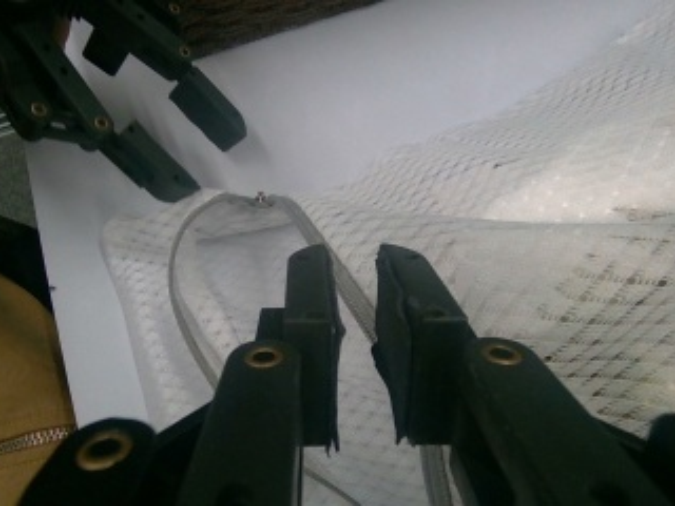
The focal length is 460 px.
The spot at x=157, y=393 sits 19.6 cm from the camera.
In camera coordinates, the spot at x=144, y=399 has a depth of 19.5 cm.
The estimated distance from the spot at x=205, y=53 to the spot at x=144, y=399 is 22.3 cm.
The spot at x=201, y=114 and the spot at x=214, y=110 are 0.8 cm apart.
Given the spot at x=214, y=110 and the spot at x=205, y=53, the farther one from the lens is the spot at x=205, y=53.
In this image, the depth of the spot at x=351, y=112 is roughly 28.0 cm.
